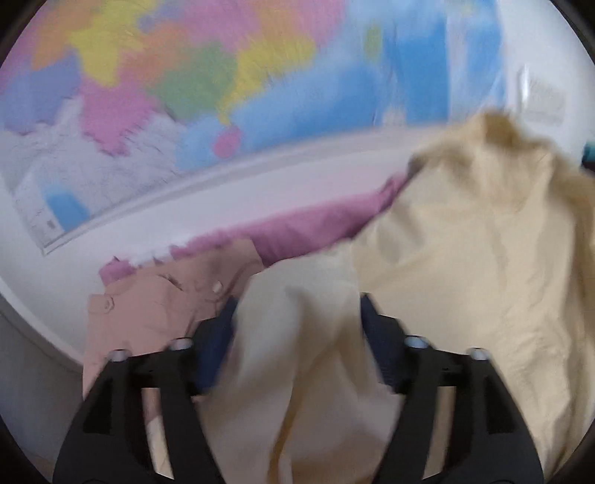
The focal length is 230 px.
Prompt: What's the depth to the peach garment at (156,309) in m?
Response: 0.268 m.

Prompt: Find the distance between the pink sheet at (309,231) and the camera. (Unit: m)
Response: 0.281 m.

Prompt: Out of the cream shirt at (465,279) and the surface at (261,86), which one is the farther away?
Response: The surface at (261,86).

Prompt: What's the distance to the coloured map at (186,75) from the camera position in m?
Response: 0.197 m.

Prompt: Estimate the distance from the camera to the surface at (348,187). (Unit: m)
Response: 0.288 m.

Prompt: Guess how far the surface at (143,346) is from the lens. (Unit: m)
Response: 0.236 m.

